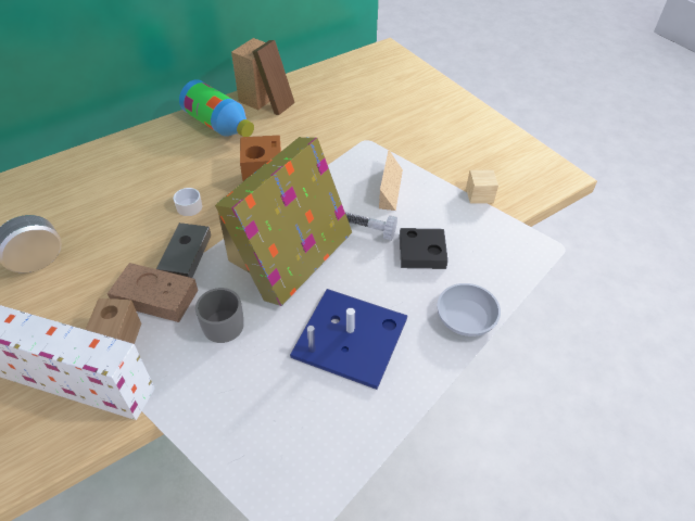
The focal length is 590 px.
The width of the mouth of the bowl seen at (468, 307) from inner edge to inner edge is 8.1 cm.
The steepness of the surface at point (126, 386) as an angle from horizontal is 90 degrees.
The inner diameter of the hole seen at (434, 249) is 2.2 cm.
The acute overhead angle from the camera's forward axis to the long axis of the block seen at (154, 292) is 74 degrees.
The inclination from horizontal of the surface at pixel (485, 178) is 0 degrees.
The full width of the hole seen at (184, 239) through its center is 1.9 cm.
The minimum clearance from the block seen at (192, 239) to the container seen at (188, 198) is 3.5 cm.
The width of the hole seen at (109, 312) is 2.2 cm.
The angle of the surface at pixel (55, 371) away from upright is 0 degrees.
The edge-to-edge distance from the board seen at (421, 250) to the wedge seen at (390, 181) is 5.8 cm.
